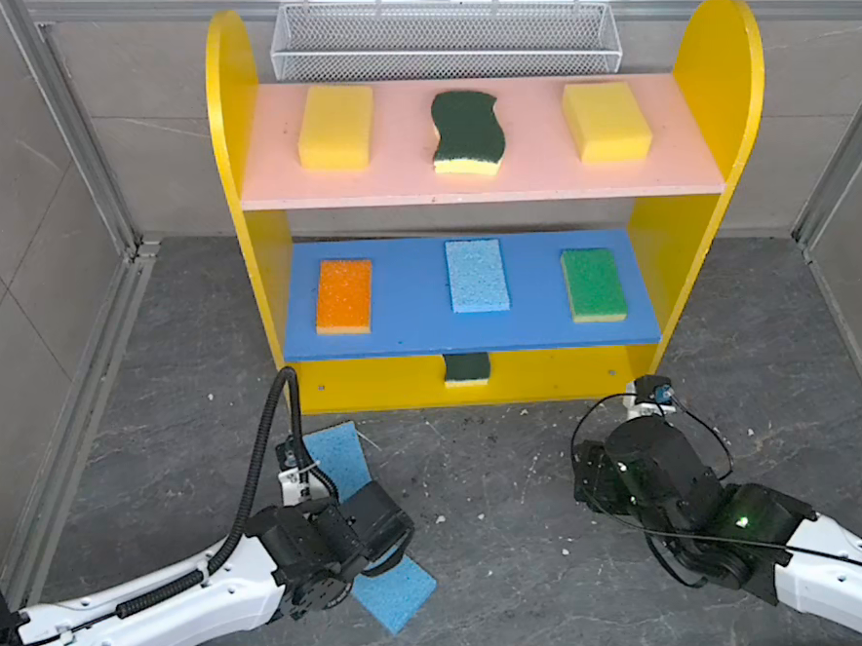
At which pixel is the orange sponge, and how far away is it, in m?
(344, 287), 0.947 m
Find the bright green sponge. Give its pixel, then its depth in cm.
(595, 290), 94.4 cm
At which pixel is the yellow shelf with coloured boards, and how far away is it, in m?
(471, 240), 1.007 m
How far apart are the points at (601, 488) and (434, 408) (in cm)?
34.2
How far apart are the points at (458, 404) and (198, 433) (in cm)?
36.8
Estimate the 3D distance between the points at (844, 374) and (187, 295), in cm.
102.6
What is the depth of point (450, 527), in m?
0.904
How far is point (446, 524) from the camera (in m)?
0.908
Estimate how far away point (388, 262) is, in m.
0.985
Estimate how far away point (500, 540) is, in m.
0.895
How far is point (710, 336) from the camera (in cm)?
110.2
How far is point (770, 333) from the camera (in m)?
1.105
